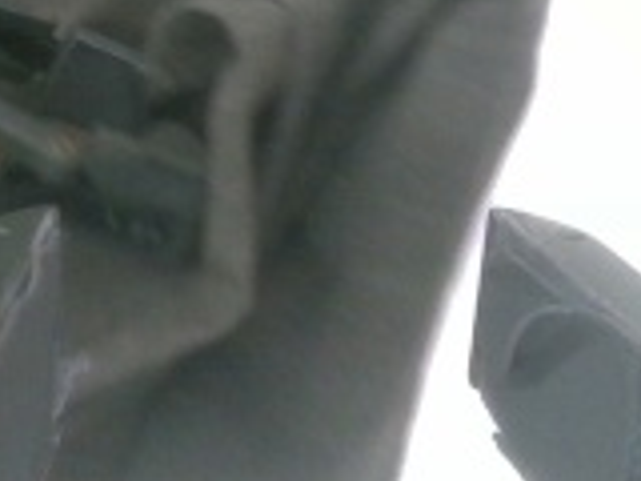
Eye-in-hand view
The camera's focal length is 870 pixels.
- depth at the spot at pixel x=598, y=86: 12 inches
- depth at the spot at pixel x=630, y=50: 12 inches
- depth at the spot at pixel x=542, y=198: 12 inches
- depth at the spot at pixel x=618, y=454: 3 inches
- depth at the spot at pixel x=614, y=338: 3 inches
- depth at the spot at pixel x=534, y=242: 4 inches
